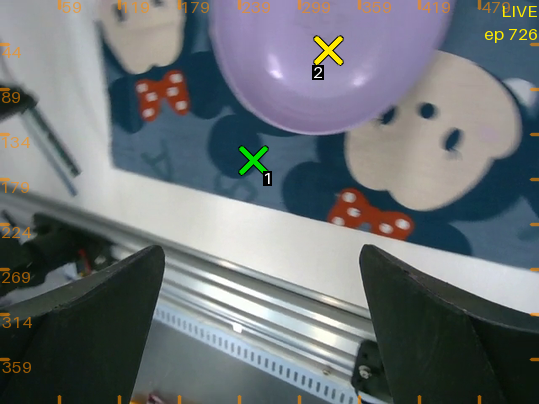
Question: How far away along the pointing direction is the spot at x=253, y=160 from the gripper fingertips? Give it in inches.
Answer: 8 inches

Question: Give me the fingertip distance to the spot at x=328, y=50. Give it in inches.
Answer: 9 inches

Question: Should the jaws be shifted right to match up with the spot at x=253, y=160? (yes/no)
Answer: No

